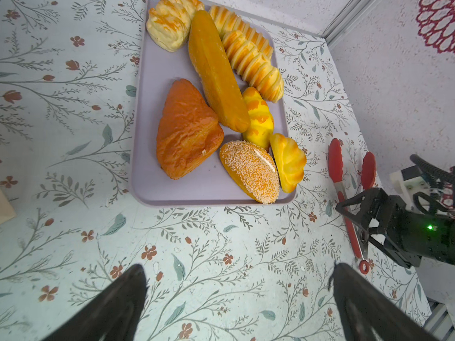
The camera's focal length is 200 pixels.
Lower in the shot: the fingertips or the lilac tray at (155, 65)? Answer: In the shot, the fingertips appear lower than the lilac tray at (155, 65).
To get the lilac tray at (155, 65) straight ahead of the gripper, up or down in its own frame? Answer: In the end effector's frame, the vertical direction toward the lilac tray at (155, 65) is up.
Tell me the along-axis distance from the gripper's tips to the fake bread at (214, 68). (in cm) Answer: 27.1 cm in the pointing direction.
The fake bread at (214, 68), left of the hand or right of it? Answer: That's left.
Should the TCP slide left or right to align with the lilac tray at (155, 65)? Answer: It's left for the lilac tray at (155, 65).
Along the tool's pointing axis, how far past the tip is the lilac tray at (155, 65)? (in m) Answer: That'd be 0.294 m.
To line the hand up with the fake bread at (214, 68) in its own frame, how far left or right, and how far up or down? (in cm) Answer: You'd move 3.8 cm to the left and 7.0 cm up.
